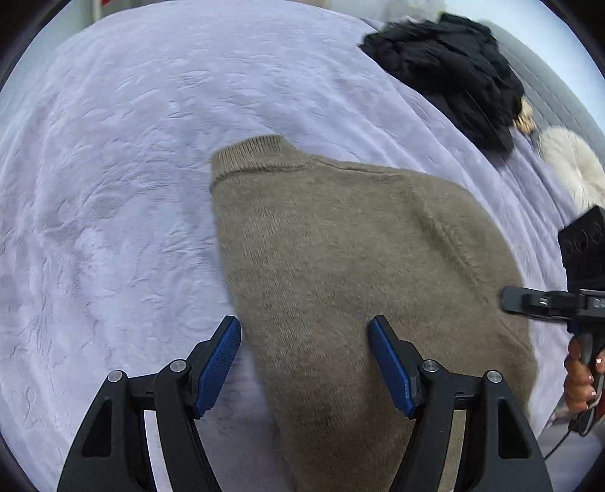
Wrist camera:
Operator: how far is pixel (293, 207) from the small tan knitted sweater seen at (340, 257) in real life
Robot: 45 mm.
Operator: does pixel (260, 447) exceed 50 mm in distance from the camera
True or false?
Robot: True.
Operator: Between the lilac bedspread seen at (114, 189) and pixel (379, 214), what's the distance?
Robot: 204 mm.
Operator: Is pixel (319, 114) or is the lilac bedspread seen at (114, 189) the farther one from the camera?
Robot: Pixel (319, 114).
